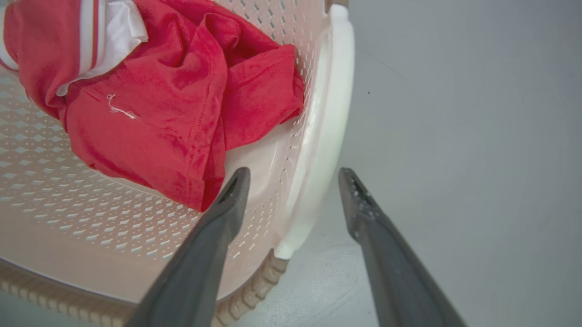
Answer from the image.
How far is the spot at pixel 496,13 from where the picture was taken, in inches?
11
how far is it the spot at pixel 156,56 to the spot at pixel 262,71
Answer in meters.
0.10
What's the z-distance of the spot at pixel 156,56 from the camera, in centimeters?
20
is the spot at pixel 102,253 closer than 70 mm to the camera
Nope
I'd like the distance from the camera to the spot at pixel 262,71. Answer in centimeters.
22
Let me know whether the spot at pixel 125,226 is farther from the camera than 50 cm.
Nope
